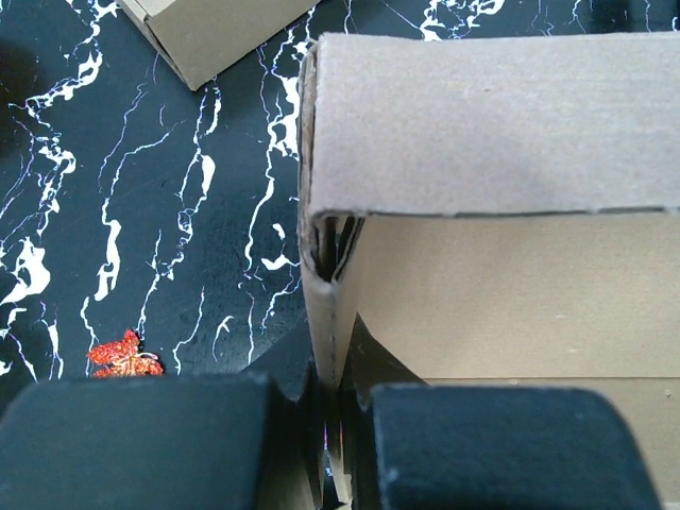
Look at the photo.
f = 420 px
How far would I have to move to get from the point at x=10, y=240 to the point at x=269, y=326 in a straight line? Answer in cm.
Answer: 18.5 cm
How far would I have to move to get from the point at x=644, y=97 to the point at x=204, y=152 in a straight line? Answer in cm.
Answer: 25.1 cm
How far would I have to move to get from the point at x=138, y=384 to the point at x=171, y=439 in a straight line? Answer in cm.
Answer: 0.6 cm
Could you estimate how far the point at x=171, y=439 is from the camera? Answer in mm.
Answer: I'd estimate 34 mm.
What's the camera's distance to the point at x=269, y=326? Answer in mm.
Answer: It's 246 mm away.
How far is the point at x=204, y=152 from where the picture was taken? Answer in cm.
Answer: 27.4 cm.
